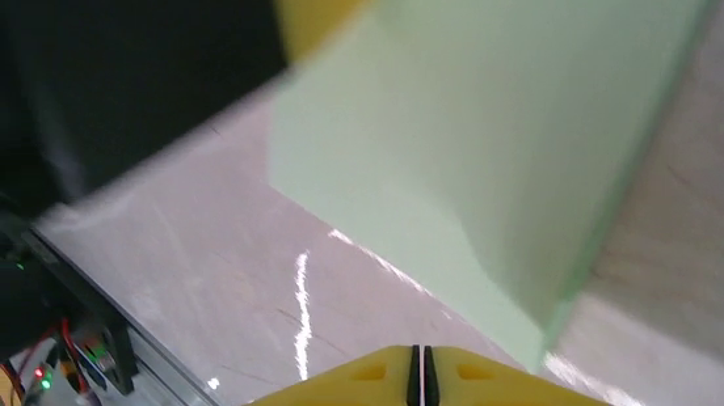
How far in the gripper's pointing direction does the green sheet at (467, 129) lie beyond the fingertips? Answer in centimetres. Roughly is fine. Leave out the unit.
3
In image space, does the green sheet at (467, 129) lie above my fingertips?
yes
